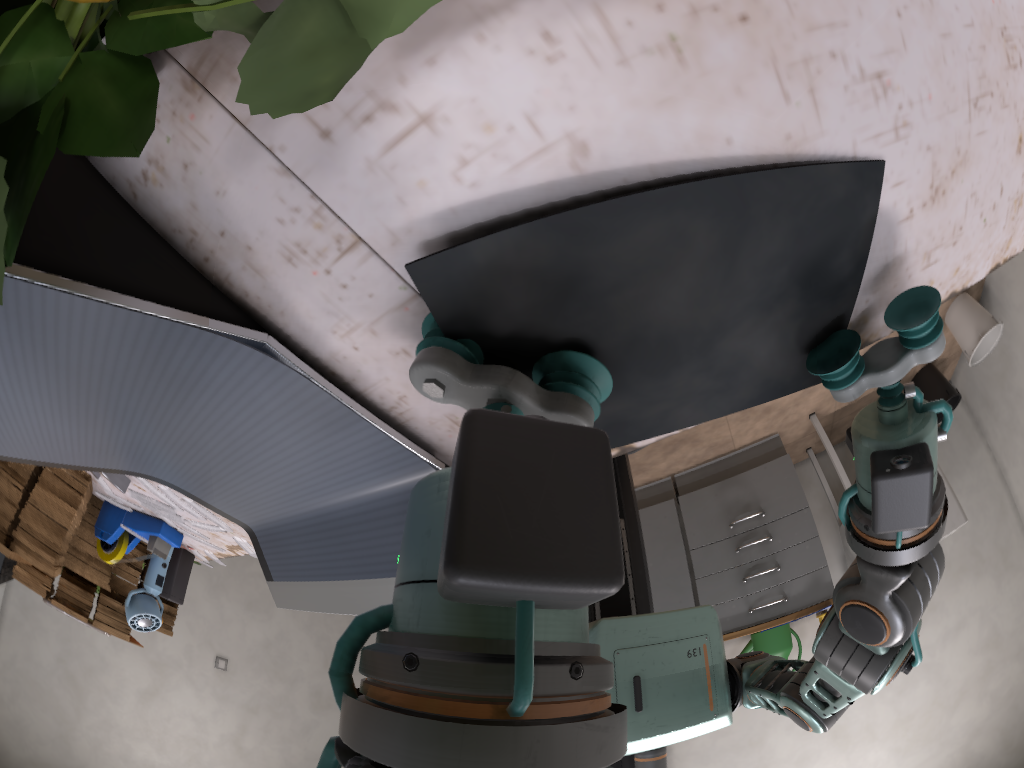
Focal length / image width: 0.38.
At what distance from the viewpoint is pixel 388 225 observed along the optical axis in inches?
4.72

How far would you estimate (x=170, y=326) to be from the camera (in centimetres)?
10.5

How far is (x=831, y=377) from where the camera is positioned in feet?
0.459

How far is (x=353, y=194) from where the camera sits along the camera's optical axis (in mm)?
110

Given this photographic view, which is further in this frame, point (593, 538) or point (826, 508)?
point (826, 508)

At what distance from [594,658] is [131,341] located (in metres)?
0.187

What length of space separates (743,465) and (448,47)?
204.6 cm

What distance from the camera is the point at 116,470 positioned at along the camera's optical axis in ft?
0.699

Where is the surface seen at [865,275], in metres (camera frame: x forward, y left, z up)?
(0.125, -0.167, 0.051)

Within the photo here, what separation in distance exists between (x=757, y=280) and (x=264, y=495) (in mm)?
344

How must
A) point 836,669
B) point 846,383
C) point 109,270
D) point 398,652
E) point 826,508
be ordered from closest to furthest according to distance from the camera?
point 398,652 < point 109,270 < point 846,383 < point 836,669 < point 826,508

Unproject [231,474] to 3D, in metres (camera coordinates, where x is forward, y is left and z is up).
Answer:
(0.234, 0.210, -0.068)

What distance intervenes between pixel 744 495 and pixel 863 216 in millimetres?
1814

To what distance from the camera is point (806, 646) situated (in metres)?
1.289

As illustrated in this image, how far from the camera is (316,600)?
0.283 meters

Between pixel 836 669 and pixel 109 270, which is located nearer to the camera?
pixel 109 270

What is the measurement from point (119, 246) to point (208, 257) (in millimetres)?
42

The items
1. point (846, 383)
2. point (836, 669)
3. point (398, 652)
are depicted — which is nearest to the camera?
point (398, 652)

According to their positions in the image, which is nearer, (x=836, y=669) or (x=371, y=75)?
(x=371, y=75)

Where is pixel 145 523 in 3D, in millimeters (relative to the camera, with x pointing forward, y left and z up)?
(395, 585, -223)

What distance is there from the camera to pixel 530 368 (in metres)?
0.154

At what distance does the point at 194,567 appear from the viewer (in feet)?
5.569

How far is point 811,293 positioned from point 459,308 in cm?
15.0
